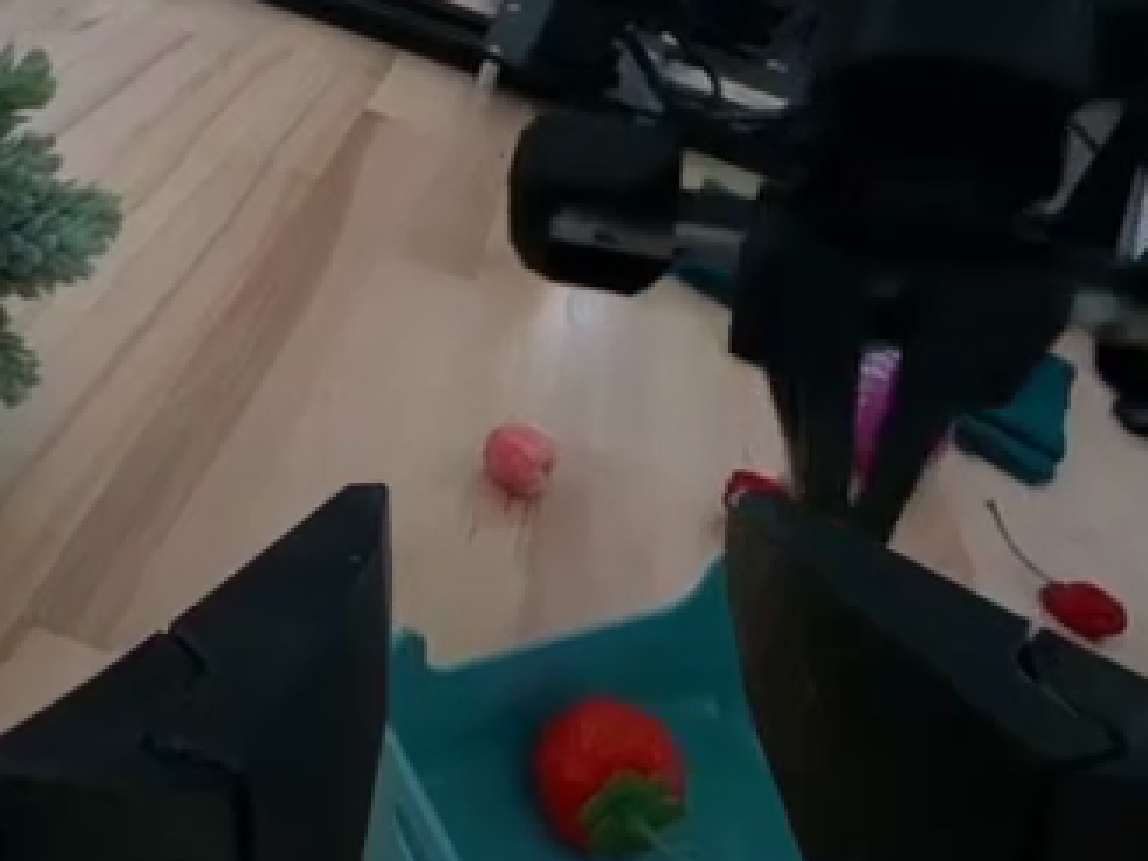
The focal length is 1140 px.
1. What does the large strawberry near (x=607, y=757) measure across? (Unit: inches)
Looks like 1.5 inches.
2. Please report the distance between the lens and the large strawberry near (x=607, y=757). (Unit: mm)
Somewhere near 292 millimetres.
